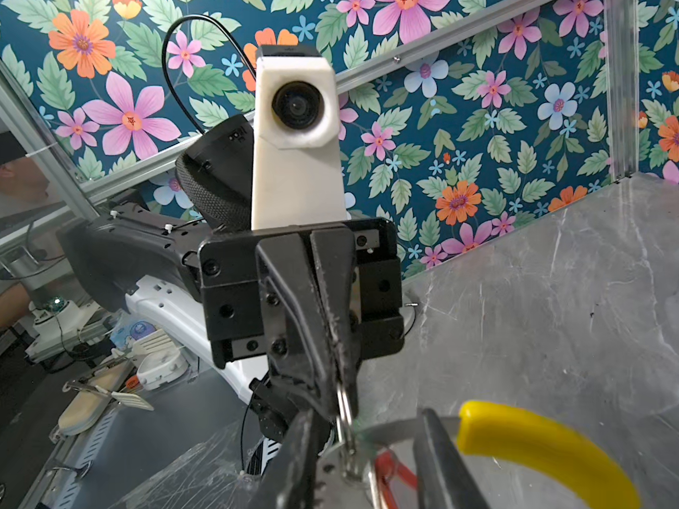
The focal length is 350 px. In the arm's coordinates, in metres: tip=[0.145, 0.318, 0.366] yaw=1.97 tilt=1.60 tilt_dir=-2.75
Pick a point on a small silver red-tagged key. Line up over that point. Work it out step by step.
Small silver red-tagged key: at (340, 497)
Spot straight below the gripper: below the picture
Offset right in the picture ≈ 0.002 m
Offset up in the picture ≈ -0.025 m (measured in the arm's xy plane; from this camera angle, the point appears above the landing spot)
Picture right, in the arm's axes = (cos(yaw), sin(yaw)) = (cos(1.97), sin(1.97)) = (-0.389, 0.921)
Picture up, in the arm's axes = (-sin(yaw), cos(yaw)) = (-0.921, -0.389)
Move = offset right · picture right + offset up · picture up = 0.002 · (-0.389, 0.921) + (-0.025) · (-0.921, -0.389) = (0.022, 0.012) m
Target = tip + move = (0.145, 0.318) + (0.022, 0.012) = (0.167, 0.330) m
Length of the move = √(0.022² + 0.012²) = 0.025 m
Lined up before the move (within 0.02 m)? 0.025 ≥ 0.02, so no
